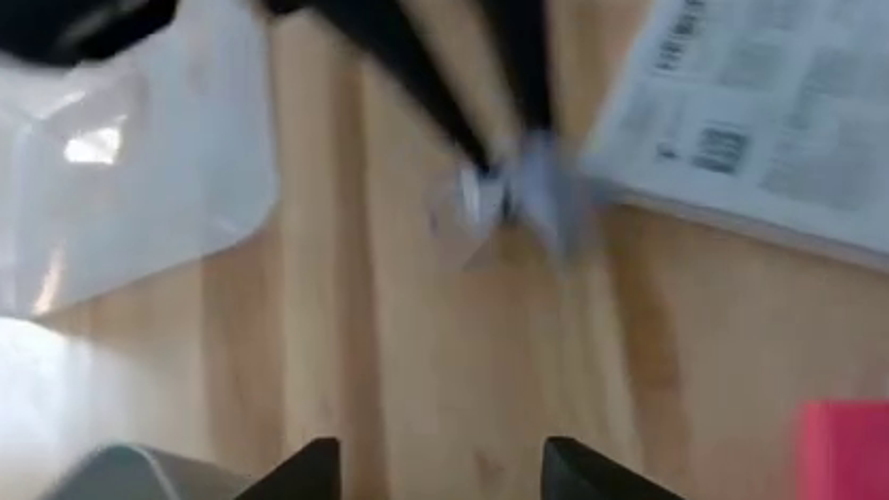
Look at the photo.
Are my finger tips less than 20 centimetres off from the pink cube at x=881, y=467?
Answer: Yes.
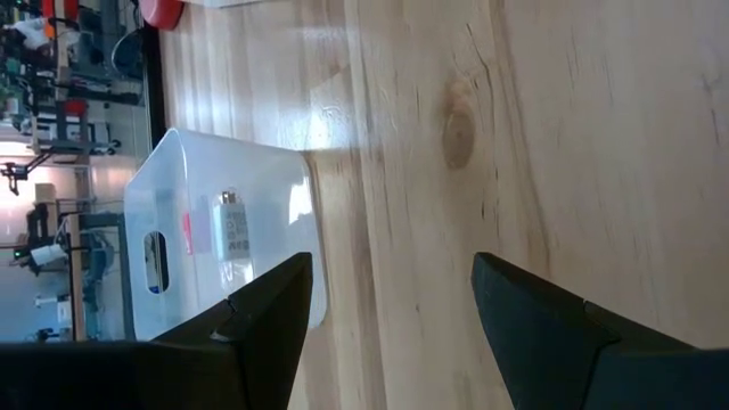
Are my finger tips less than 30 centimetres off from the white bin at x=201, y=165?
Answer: Yes.
